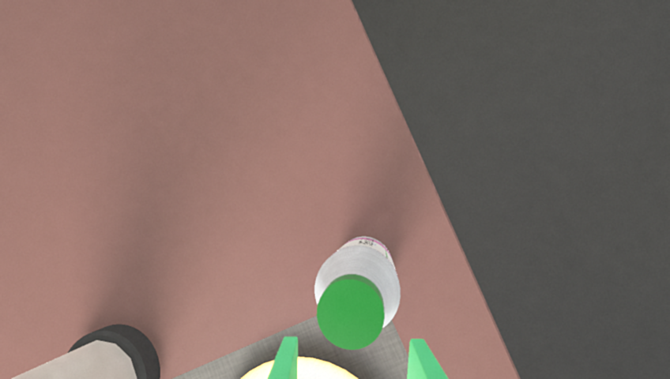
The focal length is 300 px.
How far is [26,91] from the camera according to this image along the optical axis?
1.109ft

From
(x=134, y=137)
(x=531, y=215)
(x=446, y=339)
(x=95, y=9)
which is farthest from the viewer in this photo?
(x=531, y=215)

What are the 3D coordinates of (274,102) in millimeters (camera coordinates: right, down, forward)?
(-59, -85, 295)

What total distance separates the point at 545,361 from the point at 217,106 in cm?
124.5

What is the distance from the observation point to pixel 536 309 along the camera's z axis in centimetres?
101.5

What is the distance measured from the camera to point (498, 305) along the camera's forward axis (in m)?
1.032

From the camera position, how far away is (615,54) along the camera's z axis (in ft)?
3.439

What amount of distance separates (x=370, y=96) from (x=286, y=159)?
0.322 feet

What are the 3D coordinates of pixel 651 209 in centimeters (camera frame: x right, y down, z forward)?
(103.2, 6.6, 99.3)

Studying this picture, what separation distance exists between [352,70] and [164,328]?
0.304 m

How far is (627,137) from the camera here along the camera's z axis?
102.1 centimetres

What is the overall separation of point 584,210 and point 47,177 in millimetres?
1340

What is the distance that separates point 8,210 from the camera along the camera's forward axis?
1.075 feet

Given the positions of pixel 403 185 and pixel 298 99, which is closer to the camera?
pixel 403 185

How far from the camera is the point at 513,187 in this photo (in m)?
1.057

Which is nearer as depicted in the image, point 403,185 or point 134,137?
point 403,185

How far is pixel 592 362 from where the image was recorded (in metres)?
0.979

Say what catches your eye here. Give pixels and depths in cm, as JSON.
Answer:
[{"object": "bottle", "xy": [355, 294], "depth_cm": 13.4}]
